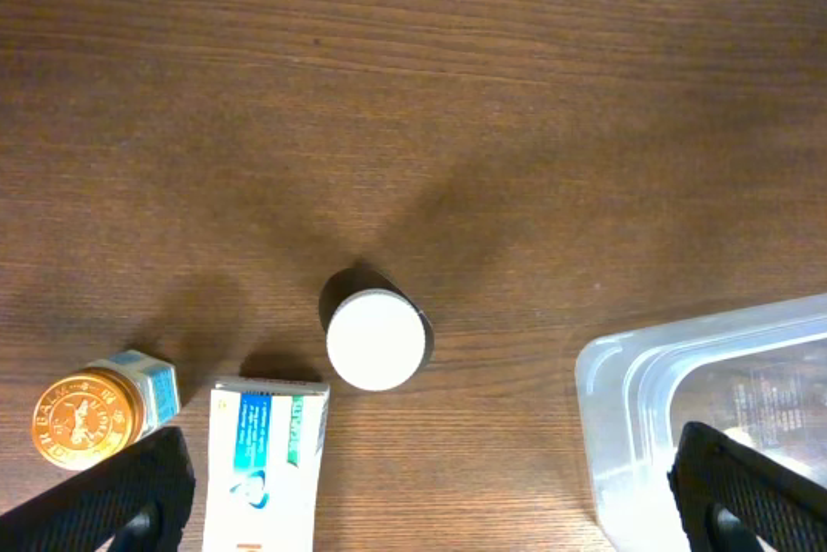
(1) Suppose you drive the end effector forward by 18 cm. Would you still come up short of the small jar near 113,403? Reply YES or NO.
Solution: NO.
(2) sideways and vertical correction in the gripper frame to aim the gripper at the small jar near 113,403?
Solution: 0.129 m to the left and 0.060 m down.
